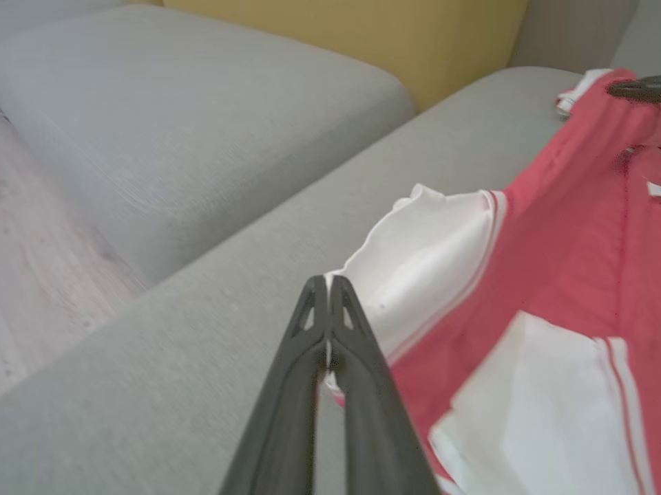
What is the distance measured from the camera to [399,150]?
16.42 inches

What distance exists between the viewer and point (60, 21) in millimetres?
947

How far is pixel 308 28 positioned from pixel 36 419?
0.87 m

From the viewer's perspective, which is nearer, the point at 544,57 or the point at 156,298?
the point at 156,298

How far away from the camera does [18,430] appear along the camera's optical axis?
8.39 inches

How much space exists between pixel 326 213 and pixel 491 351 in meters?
0.19

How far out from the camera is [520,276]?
0.841ft

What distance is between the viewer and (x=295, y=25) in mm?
813

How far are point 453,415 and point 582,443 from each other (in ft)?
0.22

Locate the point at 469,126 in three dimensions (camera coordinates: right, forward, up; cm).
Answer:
(18.0, 43.8, 15.7)

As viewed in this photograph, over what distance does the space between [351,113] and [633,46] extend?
852 millimetres

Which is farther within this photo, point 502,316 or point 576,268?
point 576,268

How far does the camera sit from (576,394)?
0.18m

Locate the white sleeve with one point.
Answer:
[431,247]

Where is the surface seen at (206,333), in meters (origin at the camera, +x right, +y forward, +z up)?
(-0.094, 0.248, -0.065)

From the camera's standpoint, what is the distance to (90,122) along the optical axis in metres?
0.54

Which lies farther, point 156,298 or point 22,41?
point 22,41

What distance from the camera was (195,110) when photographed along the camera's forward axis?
51.8cm
